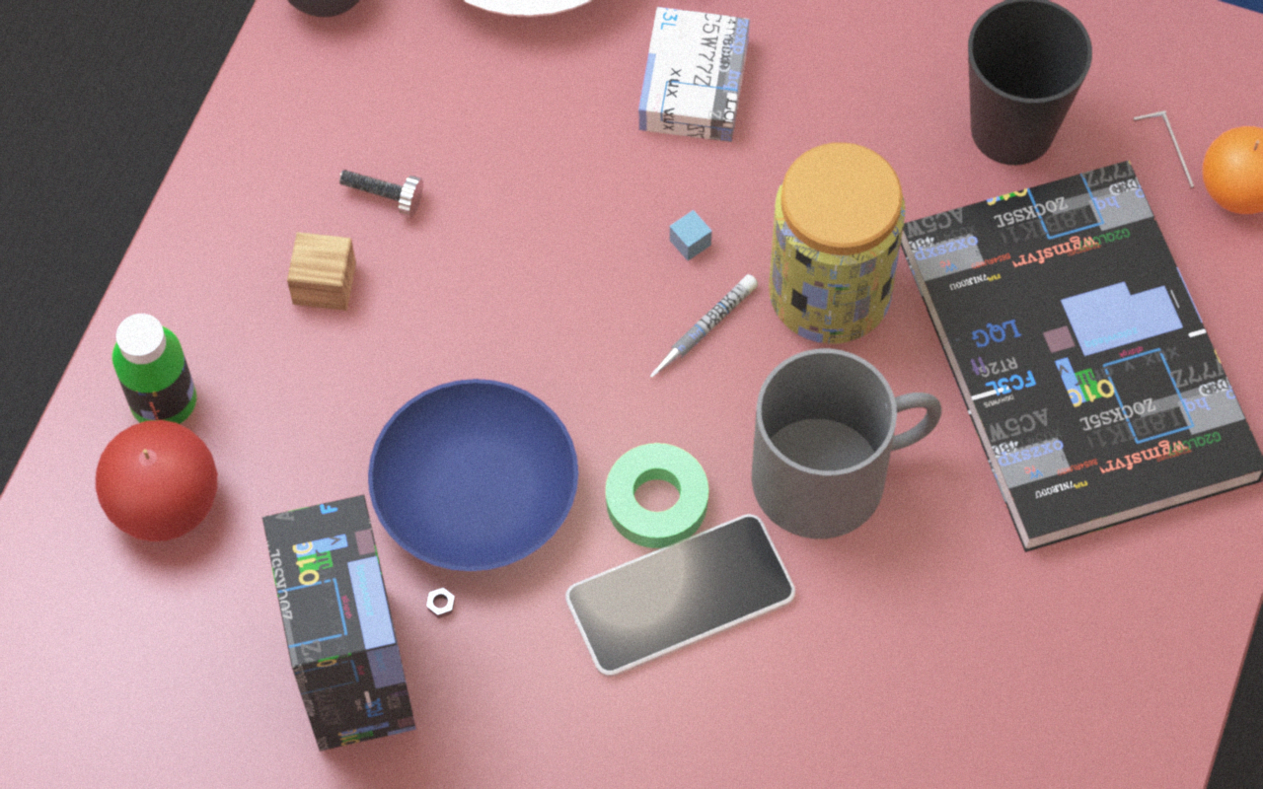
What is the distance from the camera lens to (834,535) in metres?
1.871

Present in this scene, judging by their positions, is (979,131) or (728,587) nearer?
(728,587)

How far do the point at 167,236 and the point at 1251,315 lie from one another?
75.4 cm

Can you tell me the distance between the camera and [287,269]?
1966mm

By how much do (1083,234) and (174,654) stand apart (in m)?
0.678

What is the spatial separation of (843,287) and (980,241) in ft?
0.454

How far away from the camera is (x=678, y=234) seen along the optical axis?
76.85 inches

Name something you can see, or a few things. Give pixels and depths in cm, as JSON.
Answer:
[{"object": "cup", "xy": [1024, 67], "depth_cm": 199.2}, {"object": "box", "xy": [694, 74], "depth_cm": 199.8}]

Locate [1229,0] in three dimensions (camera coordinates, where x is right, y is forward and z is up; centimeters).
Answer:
(53.3, 252.2, 35.1)

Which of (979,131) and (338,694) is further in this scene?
(979,131)

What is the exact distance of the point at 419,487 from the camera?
1.888m

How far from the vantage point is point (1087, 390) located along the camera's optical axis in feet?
6.219

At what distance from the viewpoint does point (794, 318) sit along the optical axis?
6.289ft

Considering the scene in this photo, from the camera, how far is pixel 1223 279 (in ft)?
6.422

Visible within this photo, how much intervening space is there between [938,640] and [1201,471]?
8.22 inches

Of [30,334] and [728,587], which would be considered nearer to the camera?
[728,587]

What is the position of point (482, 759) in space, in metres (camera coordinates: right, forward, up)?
(-0.095, 1.810, -0.234)

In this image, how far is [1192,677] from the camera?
1.831 meters
